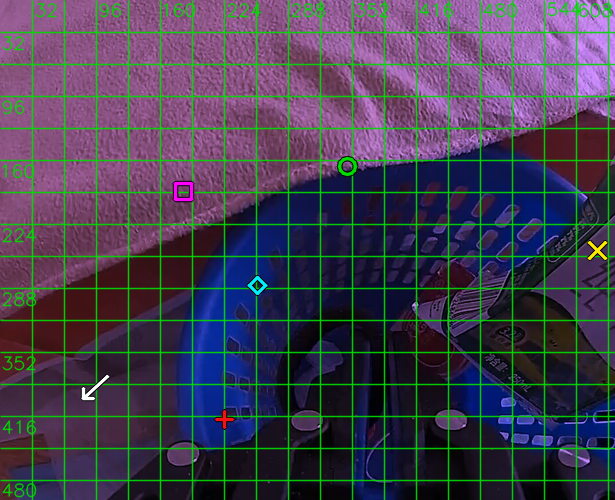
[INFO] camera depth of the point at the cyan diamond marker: 211mm
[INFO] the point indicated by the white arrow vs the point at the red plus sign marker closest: the point at the red plus sign marker
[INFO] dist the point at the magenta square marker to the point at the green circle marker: 53mm
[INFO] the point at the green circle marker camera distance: 121mm
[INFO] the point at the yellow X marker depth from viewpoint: 94mm
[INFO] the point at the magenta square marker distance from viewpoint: 123mm
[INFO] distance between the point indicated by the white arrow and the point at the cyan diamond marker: 317mm
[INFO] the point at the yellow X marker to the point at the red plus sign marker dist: 166mm
